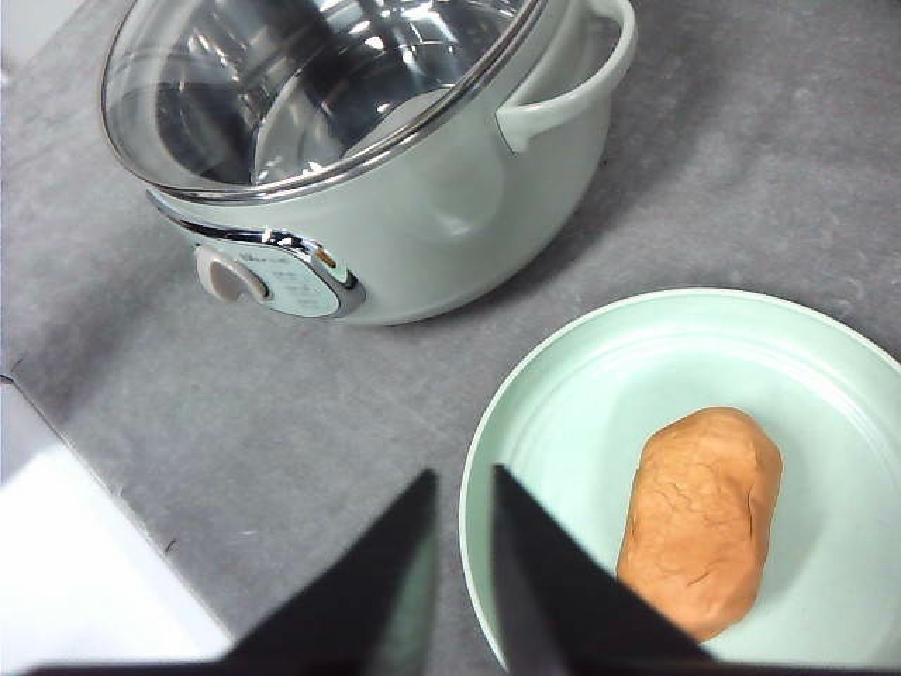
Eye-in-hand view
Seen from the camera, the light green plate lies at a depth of 12.3 inches.
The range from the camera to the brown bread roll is 9.1 inches.
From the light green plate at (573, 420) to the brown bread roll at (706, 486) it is 3.5 inches.
